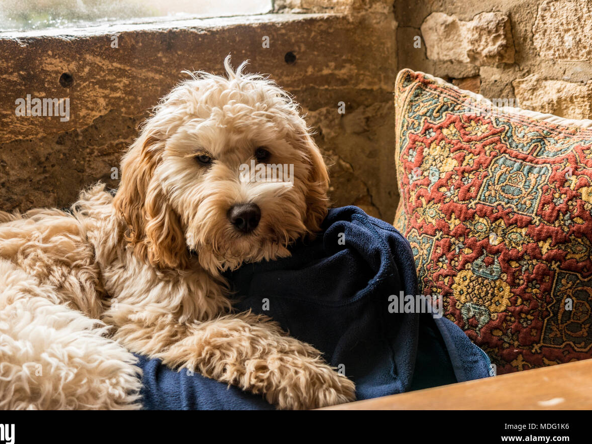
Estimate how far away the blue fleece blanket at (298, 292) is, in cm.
101.6
